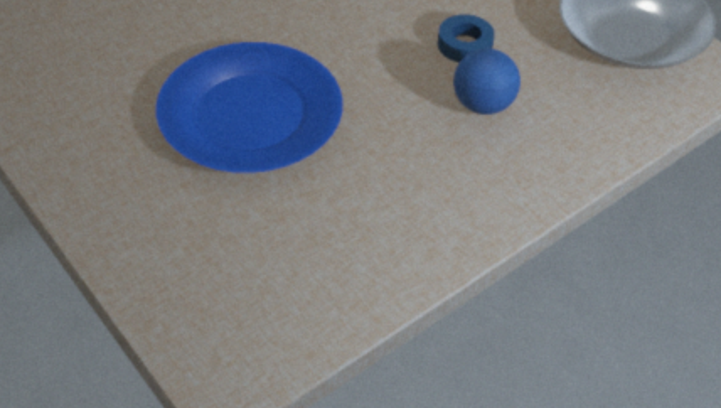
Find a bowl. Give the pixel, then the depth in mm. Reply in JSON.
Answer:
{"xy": [637, 17], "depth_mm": 1164}

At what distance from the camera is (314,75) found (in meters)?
1.075

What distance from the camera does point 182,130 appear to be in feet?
3.339

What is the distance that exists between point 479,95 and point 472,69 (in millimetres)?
26

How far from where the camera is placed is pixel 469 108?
1.042 metres

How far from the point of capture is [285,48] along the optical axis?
43.19 inches

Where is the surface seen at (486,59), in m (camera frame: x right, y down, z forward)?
(0.123, -0.141, 1.018)

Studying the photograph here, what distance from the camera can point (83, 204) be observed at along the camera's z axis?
96.6 centimetres

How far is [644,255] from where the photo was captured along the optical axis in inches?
83.69

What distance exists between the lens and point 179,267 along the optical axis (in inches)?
36.37

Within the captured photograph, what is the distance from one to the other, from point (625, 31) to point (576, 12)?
0.056 metres

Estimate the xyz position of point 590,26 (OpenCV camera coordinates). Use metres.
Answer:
(0.254, -0.197, 1.152)

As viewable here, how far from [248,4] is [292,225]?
1.077ft

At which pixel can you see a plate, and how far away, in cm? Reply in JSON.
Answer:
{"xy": [250, 107], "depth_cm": 105.3}

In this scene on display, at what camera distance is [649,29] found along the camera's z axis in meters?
1.152

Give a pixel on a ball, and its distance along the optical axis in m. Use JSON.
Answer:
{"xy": [487, 81], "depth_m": 1.013}

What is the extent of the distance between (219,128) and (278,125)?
59mm
